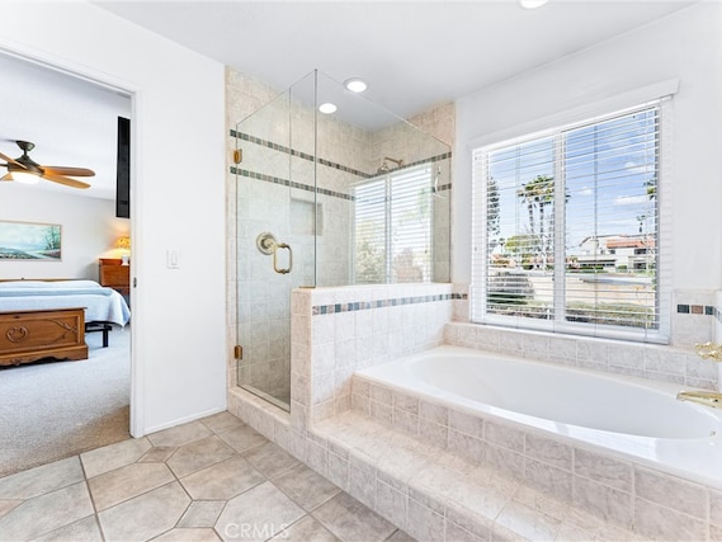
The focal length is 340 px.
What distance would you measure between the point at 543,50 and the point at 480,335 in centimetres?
195

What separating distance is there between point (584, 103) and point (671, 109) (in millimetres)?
443

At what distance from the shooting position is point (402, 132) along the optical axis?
2.79 meters

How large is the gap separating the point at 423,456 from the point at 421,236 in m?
1.68

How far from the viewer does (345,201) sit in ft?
8.01

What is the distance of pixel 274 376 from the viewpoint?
7.48 ft

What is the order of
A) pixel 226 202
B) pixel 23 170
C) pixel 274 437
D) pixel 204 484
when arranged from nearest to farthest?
1. pixel 204 484
2. pixel 274 437
3. pixel 226 202
4. pixel 23 170

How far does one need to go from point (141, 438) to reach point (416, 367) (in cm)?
173

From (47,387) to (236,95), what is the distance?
298cm

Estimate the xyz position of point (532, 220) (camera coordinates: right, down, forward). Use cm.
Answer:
(121, -36, 243)

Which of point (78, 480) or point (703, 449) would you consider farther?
point (78, 480)

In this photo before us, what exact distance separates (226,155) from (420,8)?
5.05ft

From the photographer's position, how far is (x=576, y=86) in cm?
224

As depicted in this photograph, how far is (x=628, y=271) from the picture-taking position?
2.06m

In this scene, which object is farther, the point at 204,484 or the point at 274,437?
the point at 274,437

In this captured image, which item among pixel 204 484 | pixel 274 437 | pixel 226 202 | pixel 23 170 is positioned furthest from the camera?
pixel 23 170

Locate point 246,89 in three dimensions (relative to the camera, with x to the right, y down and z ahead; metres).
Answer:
(-0.86, -1.37, 2.55)

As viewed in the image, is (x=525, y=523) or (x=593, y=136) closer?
(x=525, y=523)

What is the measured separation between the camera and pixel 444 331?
2.71 meters

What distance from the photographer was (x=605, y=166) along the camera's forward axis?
7.01 ft

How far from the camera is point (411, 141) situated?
2.78m

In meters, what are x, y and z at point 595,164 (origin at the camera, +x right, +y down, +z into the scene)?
(1.47, -0.67, 2.18)

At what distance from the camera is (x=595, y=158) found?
7.15 feet
